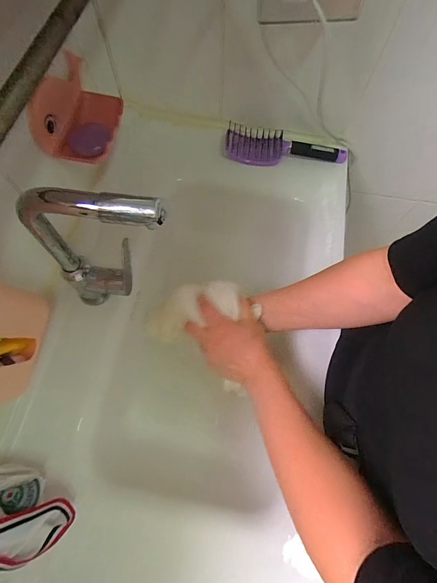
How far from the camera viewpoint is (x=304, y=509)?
0.946 ft

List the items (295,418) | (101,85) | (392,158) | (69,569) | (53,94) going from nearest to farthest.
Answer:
(295,418), (69,569), (53,94), (101,85), (392,158)

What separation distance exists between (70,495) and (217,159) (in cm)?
61.1

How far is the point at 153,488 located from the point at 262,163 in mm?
596

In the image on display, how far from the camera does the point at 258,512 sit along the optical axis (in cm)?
42.1

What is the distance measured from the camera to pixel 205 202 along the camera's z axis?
61.3 cm

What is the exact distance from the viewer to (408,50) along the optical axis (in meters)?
0.479

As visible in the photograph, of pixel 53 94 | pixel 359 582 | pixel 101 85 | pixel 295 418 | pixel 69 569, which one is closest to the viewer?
pixel 359 582

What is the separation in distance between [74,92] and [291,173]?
393 millimetres

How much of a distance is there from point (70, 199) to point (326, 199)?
0.468 meters

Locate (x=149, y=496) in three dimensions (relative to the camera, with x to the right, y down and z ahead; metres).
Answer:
(-0.097, 0.287, 0.429)

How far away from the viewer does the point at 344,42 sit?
18.31 inches

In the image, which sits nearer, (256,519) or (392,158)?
(256,519)

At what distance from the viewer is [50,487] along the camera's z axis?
0.408 m

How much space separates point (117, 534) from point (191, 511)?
102 millimetres

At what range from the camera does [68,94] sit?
1.427 feet

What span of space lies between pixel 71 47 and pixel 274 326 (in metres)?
0.585

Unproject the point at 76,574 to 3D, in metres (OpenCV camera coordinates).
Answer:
(-0.178, 0.353, 0.382)

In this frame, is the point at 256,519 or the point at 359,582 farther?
the point at 256,519

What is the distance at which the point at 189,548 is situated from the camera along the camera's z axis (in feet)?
1.342

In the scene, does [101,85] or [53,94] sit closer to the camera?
[53,94]

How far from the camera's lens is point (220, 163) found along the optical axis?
0.613 m

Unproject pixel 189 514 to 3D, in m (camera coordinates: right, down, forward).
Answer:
(-0.040, 0.307, 0.422)
